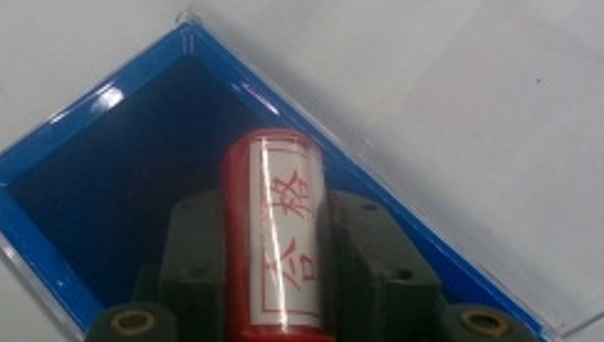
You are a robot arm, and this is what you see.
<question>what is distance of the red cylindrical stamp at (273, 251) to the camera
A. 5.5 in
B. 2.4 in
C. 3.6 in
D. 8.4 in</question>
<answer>C.</answer>
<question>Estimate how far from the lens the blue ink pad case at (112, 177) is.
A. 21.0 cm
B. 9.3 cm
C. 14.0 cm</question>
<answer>C.</answer>
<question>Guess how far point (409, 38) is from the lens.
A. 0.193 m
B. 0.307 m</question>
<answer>A.</answer>
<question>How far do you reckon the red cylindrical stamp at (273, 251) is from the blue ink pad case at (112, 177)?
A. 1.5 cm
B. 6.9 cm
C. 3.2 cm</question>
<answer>B.</answer>
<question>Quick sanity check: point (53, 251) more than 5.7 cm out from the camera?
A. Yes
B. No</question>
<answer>A.</answer>
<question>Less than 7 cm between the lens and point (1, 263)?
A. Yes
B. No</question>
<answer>B.</answer>
